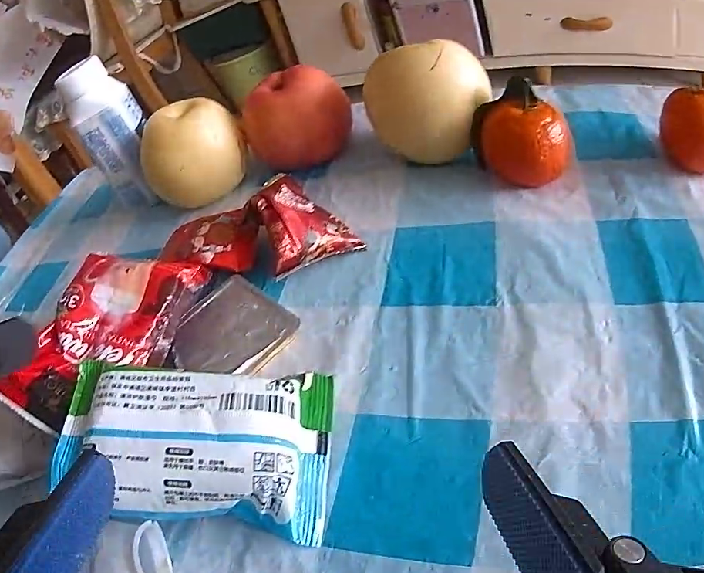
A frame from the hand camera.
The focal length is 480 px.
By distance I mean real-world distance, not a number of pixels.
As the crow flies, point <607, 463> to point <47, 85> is 163.1 cm.
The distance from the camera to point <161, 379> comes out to 17.5 cm.
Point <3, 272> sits 38.0 cm from the camera.
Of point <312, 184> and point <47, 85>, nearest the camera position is point <312, 184>.
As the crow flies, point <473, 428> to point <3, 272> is 45.1 cm.
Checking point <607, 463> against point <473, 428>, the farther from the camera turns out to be point <473, 428>.
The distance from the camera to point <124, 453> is 14.7 cm.
